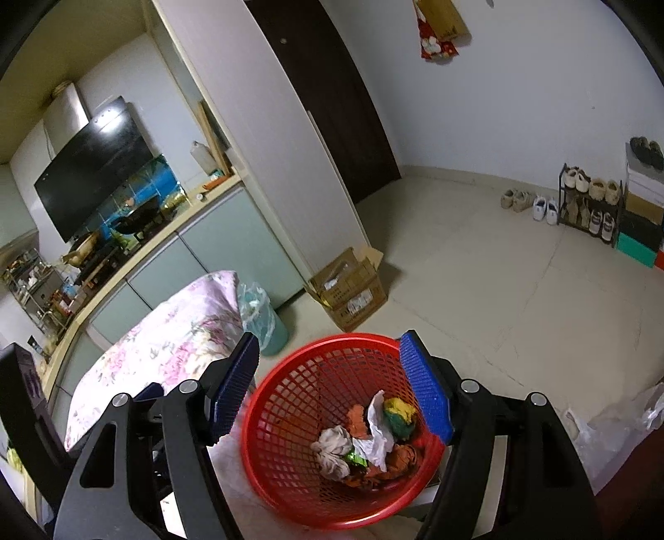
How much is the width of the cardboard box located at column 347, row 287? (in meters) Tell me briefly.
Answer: Somewhere near 0.302 m.
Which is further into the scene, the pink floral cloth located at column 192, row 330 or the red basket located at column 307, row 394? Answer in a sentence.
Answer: The pink floral cloth sits farther back.
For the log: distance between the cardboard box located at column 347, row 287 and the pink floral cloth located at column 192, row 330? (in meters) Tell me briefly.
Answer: approx 0.726 m
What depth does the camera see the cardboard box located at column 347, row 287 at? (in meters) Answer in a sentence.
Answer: It's about 1.043 m away.
